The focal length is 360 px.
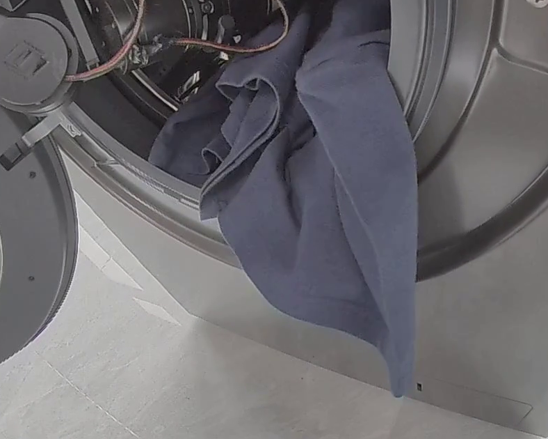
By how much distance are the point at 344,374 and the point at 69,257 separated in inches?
15.44

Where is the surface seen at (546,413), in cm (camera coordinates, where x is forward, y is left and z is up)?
(25.9, -26.7, -17.5)

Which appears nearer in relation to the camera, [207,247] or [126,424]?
[207,247]

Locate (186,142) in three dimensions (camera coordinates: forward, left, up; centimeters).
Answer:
(34.3, 8.3, 7.5)

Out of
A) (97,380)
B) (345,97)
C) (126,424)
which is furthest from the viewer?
(97,380)

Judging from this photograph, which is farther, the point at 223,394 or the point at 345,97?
the point at 223,394

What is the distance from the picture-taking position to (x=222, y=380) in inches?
21.07

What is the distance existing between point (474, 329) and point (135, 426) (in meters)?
0.555

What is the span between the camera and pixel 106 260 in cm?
94.2

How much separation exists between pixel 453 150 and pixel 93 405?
0.722 m

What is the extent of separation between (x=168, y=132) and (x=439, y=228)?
257 mm

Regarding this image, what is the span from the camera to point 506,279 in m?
0.185

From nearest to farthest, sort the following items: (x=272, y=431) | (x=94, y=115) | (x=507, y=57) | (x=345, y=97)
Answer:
1. (x=507, y=57)
2. (x=345, y=97)
3. (x=94, y=115)
4. (x=272, y=431)

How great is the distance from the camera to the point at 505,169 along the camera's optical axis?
0.150 metres

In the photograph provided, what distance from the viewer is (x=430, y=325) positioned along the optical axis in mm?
262

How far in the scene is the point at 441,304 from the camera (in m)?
0.235

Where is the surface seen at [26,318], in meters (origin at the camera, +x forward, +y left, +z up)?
(0.383, 0.310, -0.110)

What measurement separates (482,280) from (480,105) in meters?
0.110

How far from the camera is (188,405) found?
0.522 m

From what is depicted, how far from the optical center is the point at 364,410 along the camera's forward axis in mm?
422

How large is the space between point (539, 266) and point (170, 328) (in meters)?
0.634

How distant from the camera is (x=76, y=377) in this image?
2.175ft

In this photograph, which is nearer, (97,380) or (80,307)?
(97,380)
